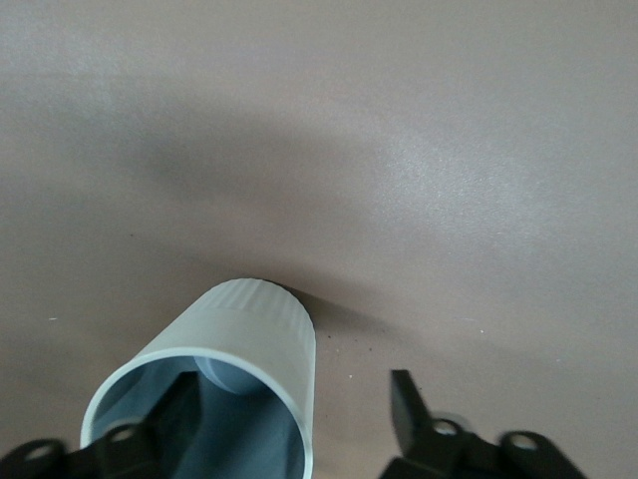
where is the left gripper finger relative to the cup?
The left finger is at the cup's open end, with its tip in the opening.
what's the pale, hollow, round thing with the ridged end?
It looks like a plastic cup lying on its side.
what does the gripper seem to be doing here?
It seems to be picking up or handling a cup, with one finger reaching into its opening.
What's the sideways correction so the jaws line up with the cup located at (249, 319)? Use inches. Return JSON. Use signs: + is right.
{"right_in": -0.8}
